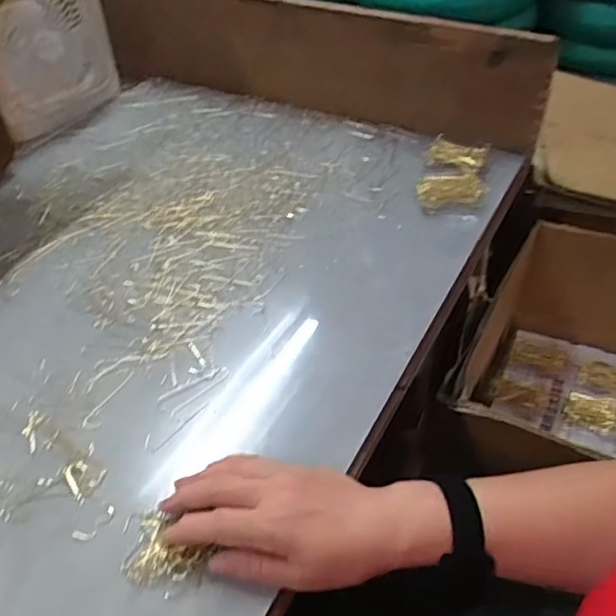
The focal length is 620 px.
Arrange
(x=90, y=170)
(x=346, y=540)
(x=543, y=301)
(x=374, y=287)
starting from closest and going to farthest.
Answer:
1. (x=346, y=540)
2. (x=374, y=287)
3. (x=90, y=170)
4. (x=543, y=301)

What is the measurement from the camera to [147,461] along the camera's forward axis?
1.567 ft

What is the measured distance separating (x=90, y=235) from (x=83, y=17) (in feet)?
1.42

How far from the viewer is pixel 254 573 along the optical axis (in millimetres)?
394

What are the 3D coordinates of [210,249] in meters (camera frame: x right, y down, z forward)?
(-0.104, -0.062, 0.667)

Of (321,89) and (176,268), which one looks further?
(321,89)

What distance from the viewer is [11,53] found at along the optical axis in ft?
2.68

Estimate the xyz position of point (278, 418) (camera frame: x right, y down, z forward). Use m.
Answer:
(-0.024, 0.088, 0.498)

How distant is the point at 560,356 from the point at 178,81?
0.73 metres

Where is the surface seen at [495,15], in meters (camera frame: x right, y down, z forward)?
(0.457, -0.712, 1.515)

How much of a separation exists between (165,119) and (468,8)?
927 mm

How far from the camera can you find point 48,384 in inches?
21.06

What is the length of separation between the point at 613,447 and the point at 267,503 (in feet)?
1.80

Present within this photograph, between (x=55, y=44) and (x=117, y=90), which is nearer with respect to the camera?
(x=55, y=44)

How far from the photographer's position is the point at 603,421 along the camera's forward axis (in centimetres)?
79.3

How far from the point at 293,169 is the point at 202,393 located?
38.0 cm

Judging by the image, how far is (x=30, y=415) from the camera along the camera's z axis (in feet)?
1.67

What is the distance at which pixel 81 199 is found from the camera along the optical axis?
0.76m

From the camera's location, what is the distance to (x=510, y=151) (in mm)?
820

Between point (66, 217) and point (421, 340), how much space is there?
1.457ft

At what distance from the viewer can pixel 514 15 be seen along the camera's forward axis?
1541 mm

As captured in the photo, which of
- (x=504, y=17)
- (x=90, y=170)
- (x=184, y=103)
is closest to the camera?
(x=90, y=170)

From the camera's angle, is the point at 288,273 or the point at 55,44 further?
the point at 55,44
